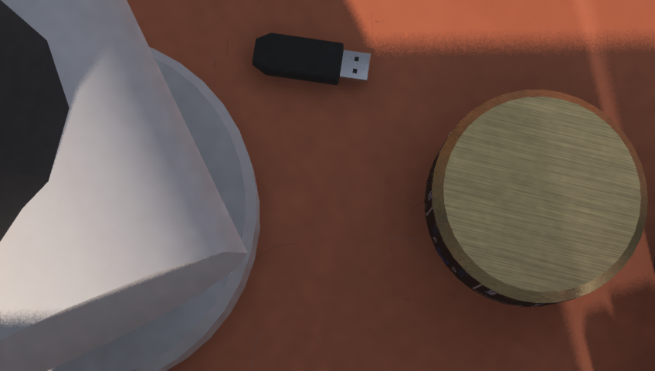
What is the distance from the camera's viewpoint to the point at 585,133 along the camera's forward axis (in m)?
0.397

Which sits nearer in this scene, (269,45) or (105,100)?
(105,100)

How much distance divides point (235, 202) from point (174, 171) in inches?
5.07

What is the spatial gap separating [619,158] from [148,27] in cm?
20.5

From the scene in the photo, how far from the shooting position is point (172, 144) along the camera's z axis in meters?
0.267

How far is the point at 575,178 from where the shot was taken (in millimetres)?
394

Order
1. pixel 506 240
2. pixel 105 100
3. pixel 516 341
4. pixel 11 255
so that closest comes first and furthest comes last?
pixel 11 255, pixel 105 100, pixel 506 240, pixel 516 341

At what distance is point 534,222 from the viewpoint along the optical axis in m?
0.391

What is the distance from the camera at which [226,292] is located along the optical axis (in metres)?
0.386

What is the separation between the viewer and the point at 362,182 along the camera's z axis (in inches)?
16.86

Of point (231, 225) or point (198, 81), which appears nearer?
point (231, 225)

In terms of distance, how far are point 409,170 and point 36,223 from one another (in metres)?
0.221

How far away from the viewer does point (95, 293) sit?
0.766ft

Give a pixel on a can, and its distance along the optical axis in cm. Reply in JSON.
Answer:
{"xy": [536, 199], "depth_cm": 39.2}

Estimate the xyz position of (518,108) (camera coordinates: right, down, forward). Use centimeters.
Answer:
(7.5, -3.0, 39.8)

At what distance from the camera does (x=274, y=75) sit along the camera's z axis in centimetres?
43.2

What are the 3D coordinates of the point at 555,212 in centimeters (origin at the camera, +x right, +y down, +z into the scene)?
(8.8, 1.0, 39.2)

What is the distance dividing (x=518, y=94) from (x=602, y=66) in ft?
0.193
